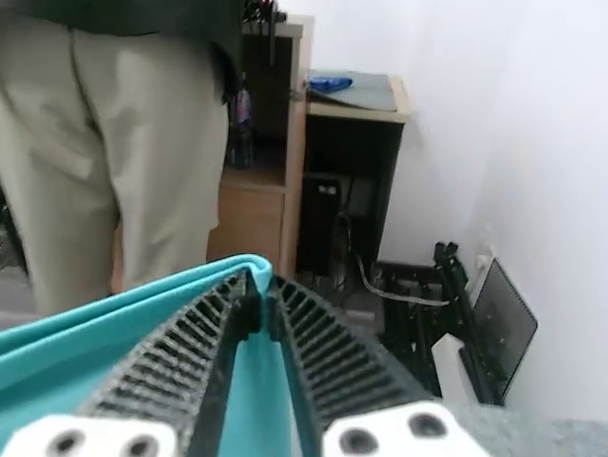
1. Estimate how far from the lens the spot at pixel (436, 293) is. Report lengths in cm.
about 133.8 cm
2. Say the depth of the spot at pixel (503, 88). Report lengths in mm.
about 1048 mm
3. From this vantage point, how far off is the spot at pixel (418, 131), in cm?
about 117.1 cm
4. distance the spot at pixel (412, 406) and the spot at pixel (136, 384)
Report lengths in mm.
about 53 mm
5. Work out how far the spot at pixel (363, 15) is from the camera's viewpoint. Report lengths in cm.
about 109.5 cm
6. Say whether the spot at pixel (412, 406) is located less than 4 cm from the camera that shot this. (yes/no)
no
